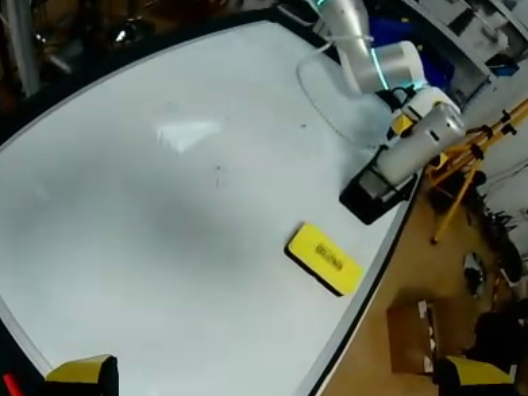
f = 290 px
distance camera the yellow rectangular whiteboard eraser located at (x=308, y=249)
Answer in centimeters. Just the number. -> 37.7
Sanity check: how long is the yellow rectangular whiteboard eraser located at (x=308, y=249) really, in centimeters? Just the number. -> 11.6
